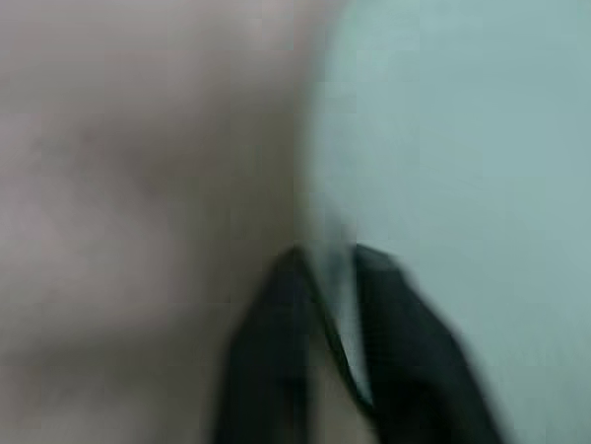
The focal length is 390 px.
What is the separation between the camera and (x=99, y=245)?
0.286 feet

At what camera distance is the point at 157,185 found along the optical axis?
94 mm

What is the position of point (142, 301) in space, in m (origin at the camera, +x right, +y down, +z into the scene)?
(-0.035, 0.018, 0.088)

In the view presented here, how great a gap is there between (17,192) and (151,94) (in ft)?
0.125

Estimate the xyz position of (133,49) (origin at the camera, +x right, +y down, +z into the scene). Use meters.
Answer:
(-0.042, -0.044, 0.100)

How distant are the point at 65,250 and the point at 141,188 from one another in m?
0.021

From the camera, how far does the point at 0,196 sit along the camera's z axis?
8.1cm

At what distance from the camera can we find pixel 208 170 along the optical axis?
0.100 metres

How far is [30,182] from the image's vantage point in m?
0.083

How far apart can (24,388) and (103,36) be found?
0.084 m

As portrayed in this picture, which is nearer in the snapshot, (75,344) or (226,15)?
(75,344)

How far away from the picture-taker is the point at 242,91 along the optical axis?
0.109 metres

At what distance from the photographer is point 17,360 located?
7.9cm

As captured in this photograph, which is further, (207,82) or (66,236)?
(207,82)

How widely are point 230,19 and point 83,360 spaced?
0.325 feet

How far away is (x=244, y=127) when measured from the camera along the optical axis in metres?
0.107

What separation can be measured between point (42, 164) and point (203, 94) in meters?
0.042

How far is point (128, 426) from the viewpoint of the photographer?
0.081m

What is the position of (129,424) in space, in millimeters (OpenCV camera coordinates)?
(-35, 43, 81)
